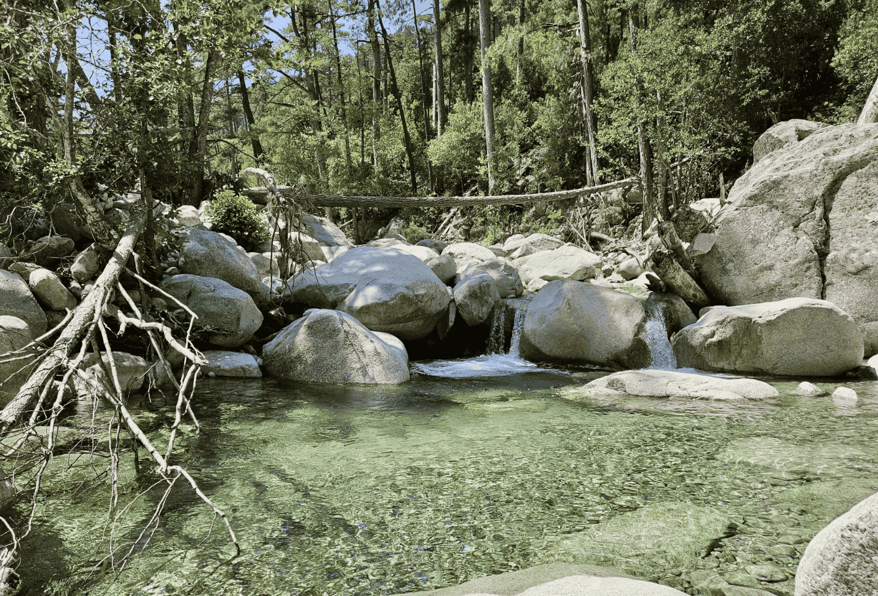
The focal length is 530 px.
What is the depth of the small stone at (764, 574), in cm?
262.7
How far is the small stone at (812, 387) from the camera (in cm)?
632.8
